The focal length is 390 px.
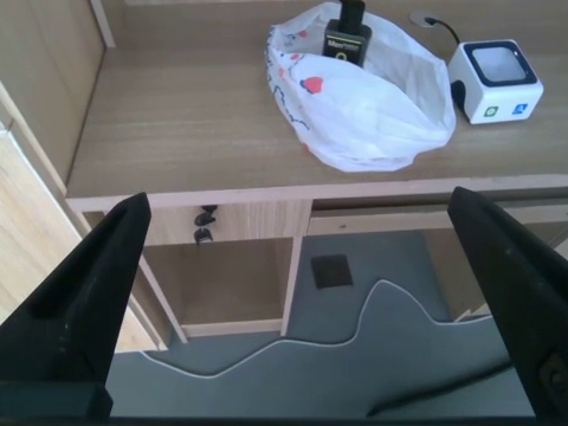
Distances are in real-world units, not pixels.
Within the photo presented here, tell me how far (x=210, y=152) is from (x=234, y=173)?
0.050m

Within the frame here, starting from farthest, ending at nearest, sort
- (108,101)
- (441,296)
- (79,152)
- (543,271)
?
(441,296) > (108,101) > (79,152) > (543,271)

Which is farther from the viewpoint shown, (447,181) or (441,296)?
(441,296)

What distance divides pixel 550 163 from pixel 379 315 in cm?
65.2

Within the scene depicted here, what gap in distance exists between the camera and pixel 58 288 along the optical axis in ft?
0.280

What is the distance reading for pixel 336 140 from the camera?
46.9cm

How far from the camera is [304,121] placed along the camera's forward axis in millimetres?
488

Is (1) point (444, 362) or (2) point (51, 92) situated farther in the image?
(1) point (444, 362)

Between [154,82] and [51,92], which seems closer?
[51,92]

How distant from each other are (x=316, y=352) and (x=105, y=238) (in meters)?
0.991

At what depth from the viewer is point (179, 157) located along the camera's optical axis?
1.634ft

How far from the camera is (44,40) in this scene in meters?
0.429

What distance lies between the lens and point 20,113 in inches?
14.76

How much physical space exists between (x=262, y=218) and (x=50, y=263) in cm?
32.8

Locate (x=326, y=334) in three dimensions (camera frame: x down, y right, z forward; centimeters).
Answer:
(32.7, 11.1, 104.5)

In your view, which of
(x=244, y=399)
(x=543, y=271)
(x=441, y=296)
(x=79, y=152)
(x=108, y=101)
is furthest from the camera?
(x=441, y=296)

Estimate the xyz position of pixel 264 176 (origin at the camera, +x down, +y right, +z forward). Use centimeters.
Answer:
(-4.4, -2.5, 48.9)

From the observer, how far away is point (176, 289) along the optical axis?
902 mm

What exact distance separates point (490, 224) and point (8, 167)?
46.6cm

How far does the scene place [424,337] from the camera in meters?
1.058

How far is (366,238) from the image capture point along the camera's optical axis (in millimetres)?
1221

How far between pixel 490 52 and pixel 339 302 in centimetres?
72.3

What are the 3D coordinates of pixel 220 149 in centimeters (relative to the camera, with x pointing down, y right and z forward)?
(-8.3, -8.4, 51.1)
